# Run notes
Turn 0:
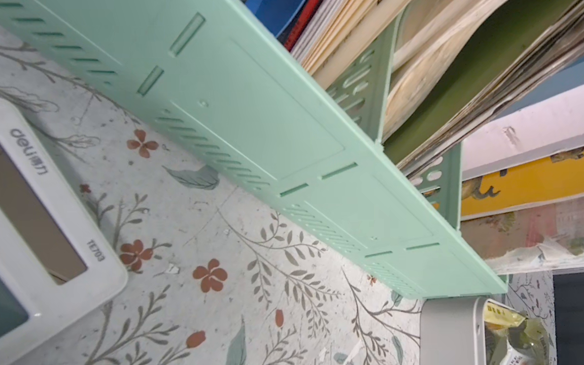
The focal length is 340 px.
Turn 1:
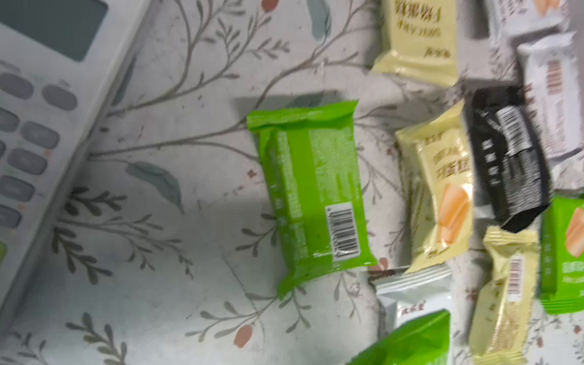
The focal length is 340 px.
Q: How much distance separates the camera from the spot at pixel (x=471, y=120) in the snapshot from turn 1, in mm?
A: 201 mm
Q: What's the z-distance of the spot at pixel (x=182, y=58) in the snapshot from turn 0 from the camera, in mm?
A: 144 mm
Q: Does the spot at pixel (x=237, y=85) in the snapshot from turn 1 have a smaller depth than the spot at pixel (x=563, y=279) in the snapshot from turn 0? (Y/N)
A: Y
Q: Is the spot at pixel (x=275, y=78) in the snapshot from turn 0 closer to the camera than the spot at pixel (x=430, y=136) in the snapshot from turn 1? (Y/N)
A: Y
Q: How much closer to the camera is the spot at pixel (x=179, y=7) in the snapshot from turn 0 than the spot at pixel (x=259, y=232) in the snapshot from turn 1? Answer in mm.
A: 43 mm
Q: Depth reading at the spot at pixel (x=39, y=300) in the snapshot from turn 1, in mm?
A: 149 mm
